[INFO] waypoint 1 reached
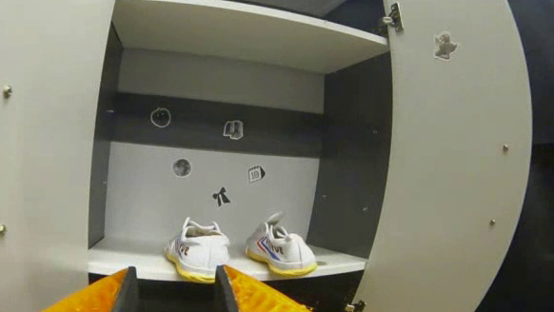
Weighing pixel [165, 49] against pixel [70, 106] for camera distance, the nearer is pixel [70, 106].
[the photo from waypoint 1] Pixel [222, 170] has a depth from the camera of 65 cm.
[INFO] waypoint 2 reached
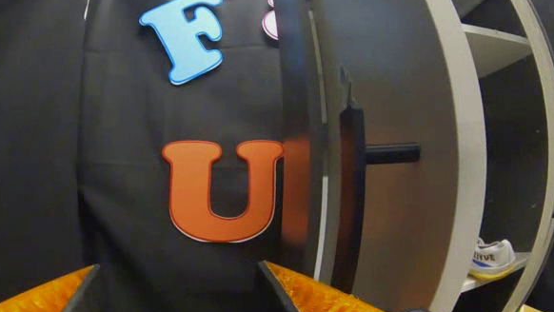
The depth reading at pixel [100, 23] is 72 cm.
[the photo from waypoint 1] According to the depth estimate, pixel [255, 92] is 65 cm from the camera.
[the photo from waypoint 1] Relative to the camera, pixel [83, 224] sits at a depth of 31 cm.
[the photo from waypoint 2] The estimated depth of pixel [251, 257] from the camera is 77 cm.
